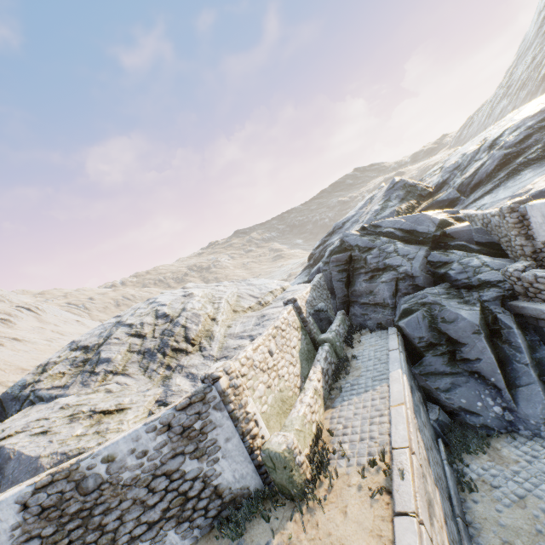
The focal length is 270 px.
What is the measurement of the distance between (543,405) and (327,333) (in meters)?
6.99

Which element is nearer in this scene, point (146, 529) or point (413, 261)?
point (146, 529)

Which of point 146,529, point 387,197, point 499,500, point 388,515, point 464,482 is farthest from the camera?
point 387,197

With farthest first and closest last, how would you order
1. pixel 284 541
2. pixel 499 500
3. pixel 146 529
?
pixel 499 500
pixel 146 529
pixel 284 541

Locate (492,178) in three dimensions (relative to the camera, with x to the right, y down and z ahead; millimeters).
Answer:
(13316, -5692, 16484)

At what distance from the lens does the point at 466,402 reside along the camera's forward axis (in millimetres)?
9438

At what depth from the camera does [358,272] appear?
14.2 metres

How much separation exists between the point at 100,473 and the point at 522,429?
1197 centimetres

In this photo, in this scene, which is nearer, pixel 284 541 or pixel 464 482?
pixel 284 541

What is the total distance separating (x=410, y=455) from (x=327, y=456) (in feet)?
6.52

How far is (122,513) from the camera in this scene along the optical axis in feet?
19.9

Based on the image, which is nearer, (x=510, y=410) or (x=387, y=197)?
(x=510, y=410)

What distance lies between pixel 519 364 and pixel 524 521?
168 inches

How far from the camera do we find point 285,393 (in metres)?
8.75

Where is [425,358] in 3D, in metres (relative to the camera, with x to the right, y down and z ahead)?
(5.78, 3.27, 10.30)

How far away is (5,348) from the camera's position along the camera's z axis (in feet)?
123

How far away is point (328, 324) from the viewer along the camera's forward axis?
13.9m

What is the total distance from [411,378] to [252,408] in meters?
6.27

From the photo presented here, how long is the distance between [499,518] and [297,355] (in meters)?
6.67

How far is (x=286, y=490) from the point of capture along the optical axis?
6.09m

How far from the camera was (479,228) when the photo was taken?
12320 mm

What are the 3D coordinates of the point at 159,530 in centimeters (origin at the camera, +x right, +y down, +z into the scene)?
(-256, 586, 618)

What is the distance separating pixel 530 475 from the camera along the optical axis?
7.42m
